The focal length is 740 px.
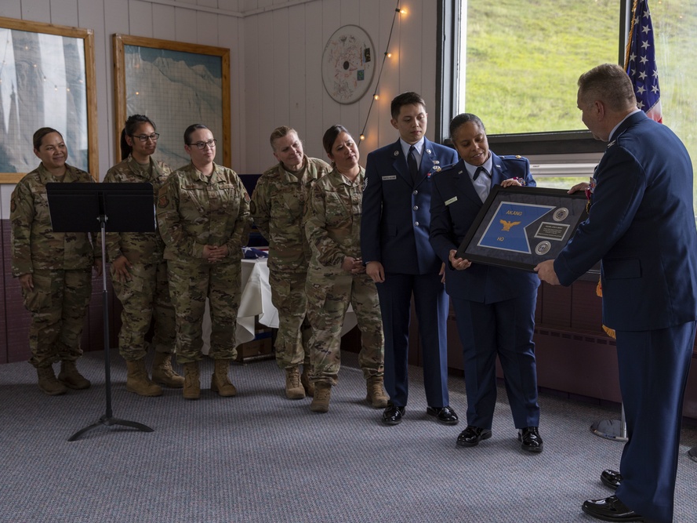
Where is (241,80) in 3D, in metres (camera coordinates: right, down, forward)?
(-0.95, -1.60, 6.53)

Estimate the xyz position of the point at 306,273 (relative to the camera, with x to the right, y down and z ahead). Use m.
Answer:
(-0.24, 0.07, 4.30)

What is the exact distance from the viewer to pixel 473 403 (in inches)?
141

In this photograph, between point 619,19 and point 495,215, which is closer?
point 495,215

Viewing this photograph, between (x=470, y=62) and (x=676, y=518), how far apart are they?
3.25 m

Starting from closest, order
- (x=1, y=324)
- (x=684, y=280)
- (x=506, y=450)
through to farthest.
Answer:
(x=684, y=280) → (x=506, y=450) → (x=1, y=324)

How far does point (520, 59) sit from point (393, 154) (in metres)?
1.51

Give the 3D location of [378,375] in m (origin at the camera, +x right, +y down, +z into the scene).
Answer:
(0.17, 0.66, 4.25)

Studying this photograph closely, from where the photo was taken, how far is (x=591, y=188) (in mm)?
2869

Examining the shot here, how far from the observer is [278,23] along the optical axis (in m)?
6.21

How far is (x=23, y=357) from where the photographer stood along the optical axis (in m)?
5.48

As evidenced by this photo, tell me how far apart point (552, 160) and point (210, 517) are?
2.97 metres

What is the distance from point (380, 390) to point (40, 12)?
3.70m

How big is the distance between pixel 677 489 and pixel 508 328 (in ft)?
3.19

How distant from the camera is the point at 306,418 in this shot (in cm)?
405

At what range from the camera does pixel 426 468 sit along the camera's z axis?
329cm

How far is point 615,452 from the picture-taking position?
352cm

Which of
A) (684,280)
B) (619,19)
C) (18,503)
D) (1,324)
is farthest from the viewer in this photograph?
(1,324)

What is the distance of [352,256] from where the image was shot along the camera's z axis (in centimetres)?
401

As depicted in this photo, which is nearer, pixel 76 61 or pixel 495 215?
pixel 495 215

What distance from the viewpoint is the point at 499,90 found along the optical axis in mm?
4853

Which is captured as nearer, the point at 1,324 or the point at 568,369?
the point at 568,369

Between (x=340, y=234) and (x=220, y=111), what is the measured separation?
2814mm
